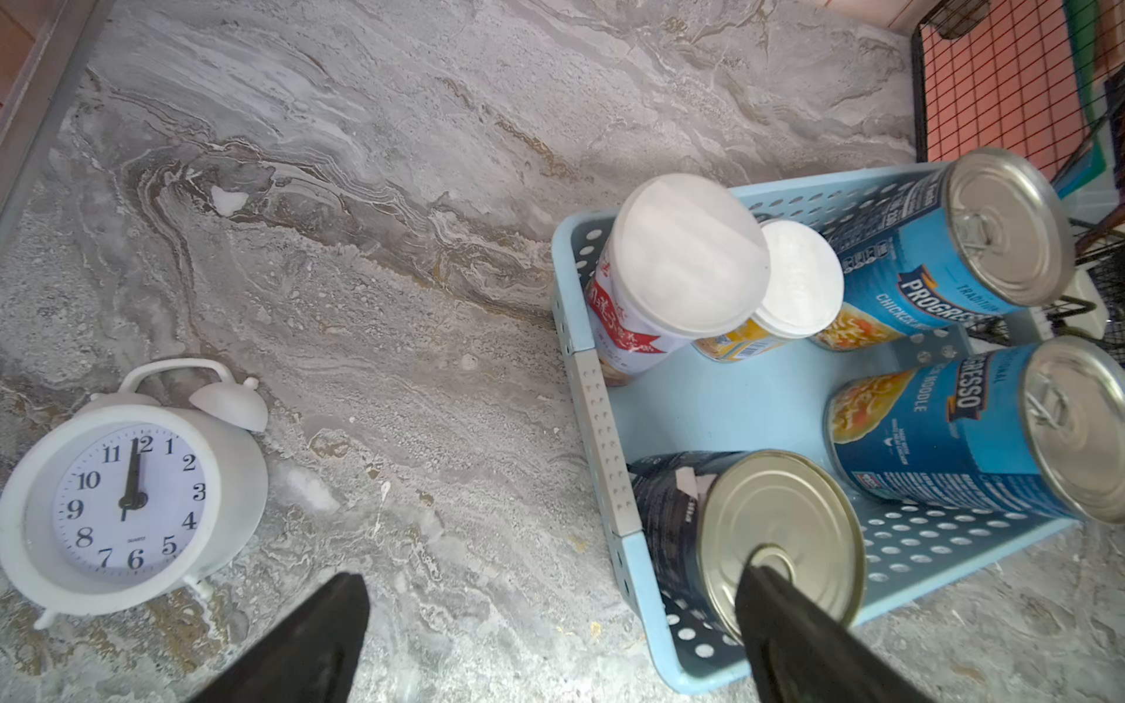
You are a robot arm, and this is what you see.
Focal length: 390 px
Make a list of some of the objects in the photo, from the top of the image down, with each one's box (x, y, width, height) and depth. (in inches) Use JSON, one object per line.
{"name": "metal tin can", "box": [814, 148, 260, 202], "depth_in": 7.9}
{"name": "light blue plastic basket", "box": [552, 163, 520, 531], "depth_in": 11.2}
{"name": "white lidded container", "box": [585, 174, 186, 211], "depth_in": 6.0}
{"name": "metal tin can", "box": [694, 220, 150, 143], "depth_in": 8.4}
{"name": "white alarm clock", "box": [0, 359, 267, 270], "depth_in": 7.1}
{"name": "metal tin can", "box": [629, 450, 237, 190], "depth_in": 5.9}

